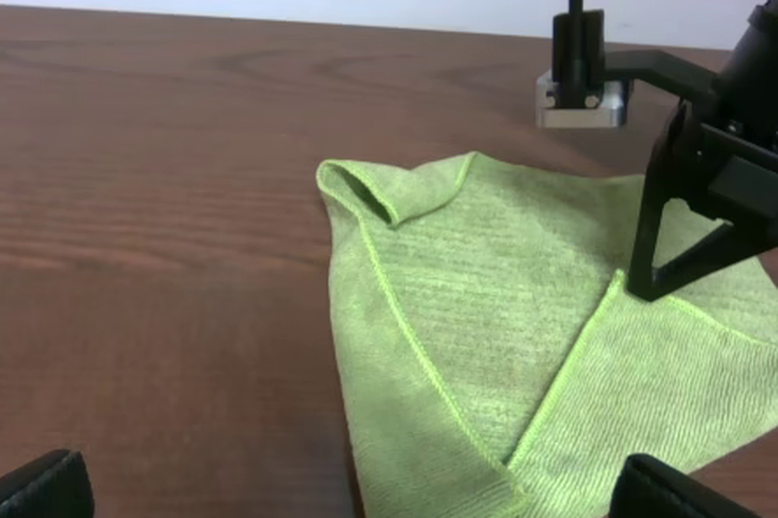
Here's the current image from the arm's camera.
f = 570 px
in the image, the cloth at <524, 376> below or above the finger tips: above
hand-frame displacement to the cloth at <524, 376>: right: 9 cm, then down: 10 cm, then forward: 16 cm
